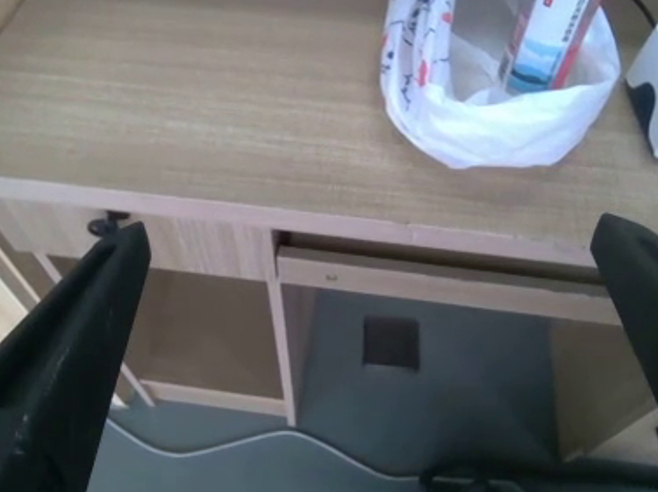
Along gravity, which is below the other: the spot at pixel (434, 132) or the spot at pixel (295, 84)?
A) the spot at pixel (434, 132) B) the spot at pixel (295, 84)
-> B
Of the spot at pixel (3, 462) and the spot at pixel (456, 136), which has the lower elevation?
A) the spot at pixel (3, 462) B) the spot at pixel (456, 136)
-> B
